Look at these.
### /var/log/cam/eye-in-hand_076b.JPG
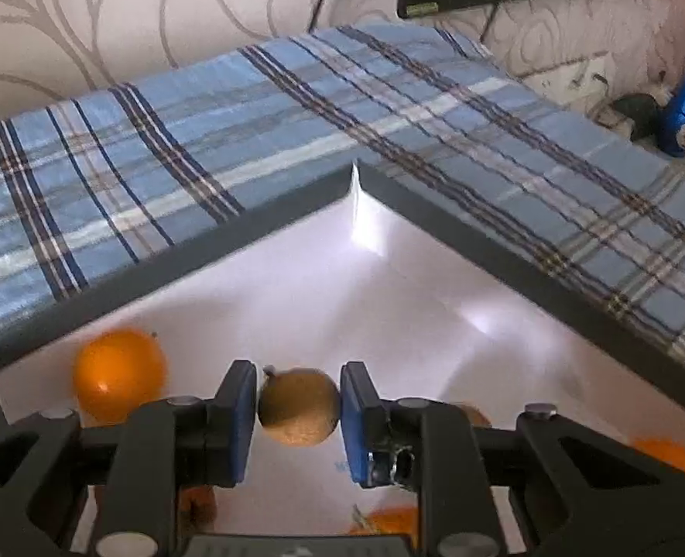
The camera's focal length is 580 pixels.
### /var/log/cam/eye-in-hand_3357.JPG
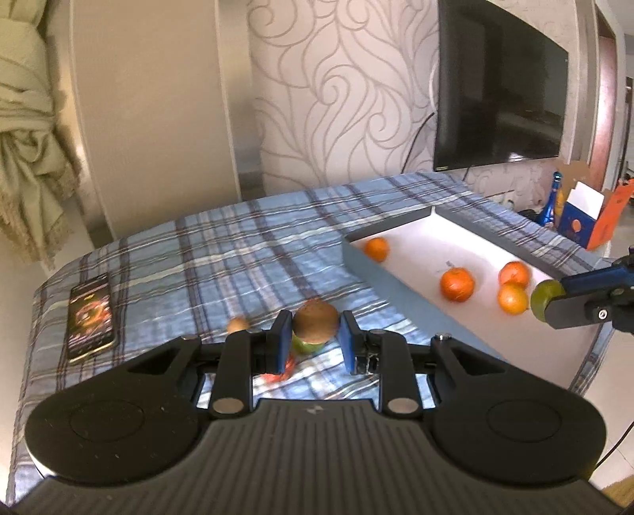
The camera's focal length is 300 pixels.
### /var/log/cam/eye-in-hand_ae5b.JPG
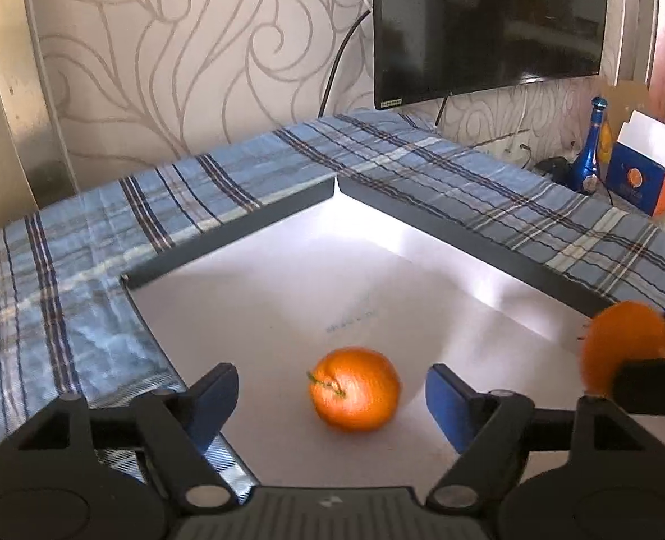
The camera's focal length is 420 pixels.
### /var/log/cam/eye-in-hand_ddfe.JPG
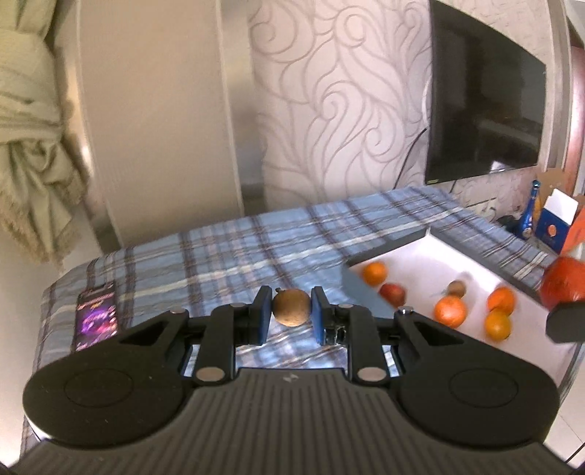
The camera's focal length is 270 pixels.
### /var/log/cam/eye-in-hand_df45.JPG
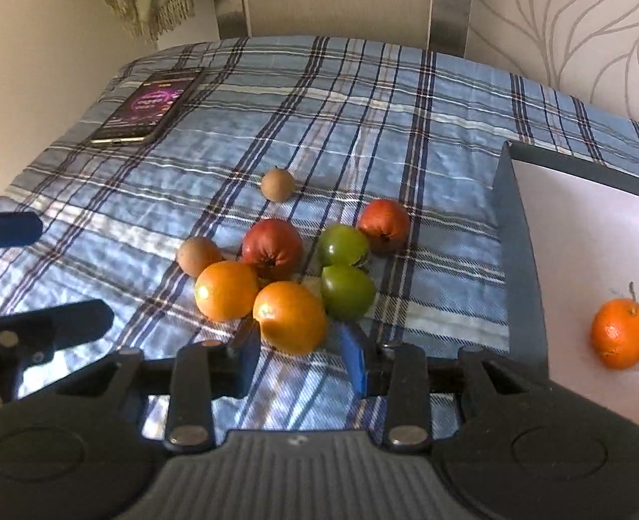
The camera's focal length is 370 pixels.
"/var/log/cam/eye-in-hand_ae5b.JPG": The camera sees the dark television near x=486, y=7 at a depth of 25.3 inches.
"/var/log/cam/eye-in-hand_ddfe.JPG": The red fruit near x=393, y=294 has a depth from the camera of 11.8 inches.
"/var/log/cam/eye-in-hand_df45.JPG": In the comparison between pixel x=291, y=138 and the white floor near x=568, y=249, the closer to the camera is the white floor near x=568, y=249.
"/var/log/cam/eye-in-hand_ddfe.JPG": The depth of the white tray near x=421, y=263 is 15.0 inches.
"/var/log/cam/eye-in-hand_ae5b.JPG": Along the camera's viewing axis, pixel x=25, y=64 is 13.0 inches out.
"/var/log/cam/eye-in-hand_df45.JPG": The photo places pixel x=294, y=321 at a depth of 6.6 inches.
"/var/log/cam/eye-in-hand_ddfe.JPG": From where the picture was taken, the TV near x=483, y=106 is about 26.0 inches away.
